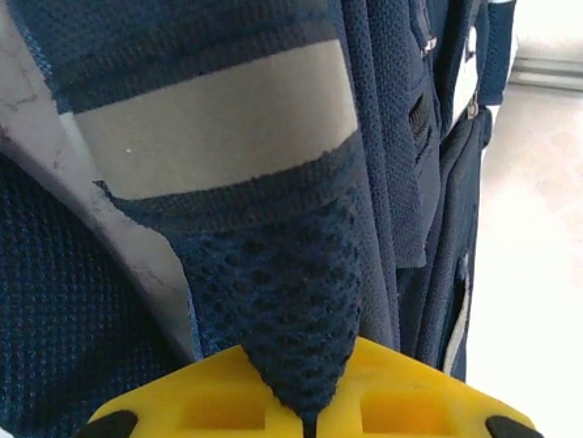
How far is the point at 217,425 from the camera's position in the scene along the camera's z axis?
0.072 meters

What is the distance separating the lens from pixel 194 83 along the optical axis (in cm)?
5.0

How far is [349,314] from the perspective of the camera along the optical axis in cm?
6.4

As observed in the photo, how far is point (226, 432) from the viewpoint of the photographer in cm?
6.1

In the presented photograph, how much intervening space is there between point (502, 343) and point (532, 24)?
1.260 feet

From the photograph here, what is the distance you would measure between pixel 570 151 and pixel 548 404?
1.012 ft

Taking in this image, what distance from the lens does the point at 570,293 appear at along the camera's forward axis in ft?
1.956

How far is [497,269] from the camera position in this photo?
0.645m

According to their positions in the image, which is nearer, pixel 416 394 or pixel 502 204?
pixel 416 394

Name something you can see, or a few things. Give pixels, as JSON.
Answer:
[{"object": "grey band", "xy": [216, 136]}]

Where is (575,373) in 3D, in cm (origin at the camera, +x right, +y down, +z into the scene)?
(32.3, 17.5, 57.4)

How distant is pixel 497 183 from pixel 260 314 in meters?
0.673

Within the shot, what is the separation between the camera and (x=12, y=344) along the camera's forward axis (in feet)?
0.413

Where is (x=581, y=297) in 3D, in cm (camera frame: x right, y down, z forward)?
(33.9, 9.2, 59.0)

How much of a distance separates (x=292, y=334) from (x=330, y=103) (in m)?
0.027

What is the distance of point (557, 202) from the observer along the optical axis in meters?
0.627
